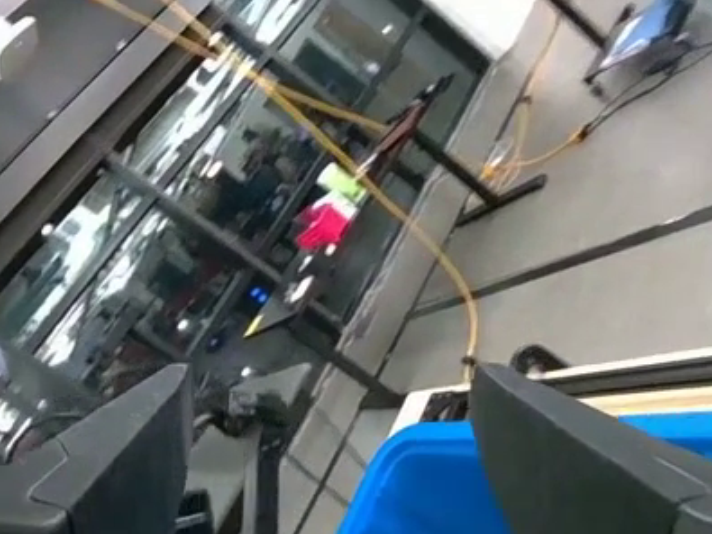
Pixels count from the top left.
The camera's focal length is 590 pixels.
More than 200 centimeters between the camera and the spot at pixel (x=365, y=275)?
Yes

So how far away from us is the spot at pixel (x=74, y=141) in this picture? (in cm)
From the lens, the spot at pixel (x=74, y=141) is about 338.4 centimeters away.

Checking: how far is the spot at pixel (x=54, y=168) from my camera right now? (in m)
From the viewpoint of this photo, the spot at pixel (x=54, y=168) is 3.342 meters away.

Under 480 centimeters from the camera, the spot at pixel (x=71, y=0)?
Yes

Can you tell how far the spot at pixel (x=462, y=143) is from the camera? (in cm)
Along the camera's viewing axis, the spot at pixel (x=462, y=143) is 445.7 centimeters out.

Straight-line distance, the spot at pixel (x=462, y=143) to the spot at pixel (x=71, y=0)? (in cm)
Between the spot at pixel (x=462, y=143) and the spot at pixel (x=71, y=0), the distance is 284.7 centimeters.

